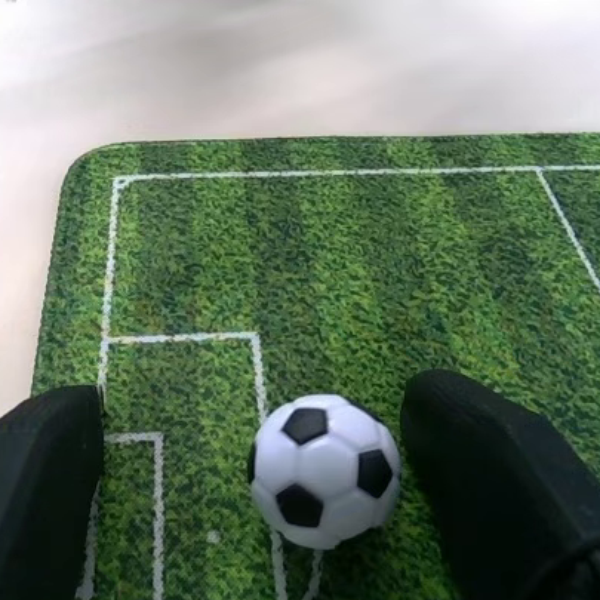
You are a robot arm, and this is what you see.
the ball at (323, 467) real width ... 2.3 cm
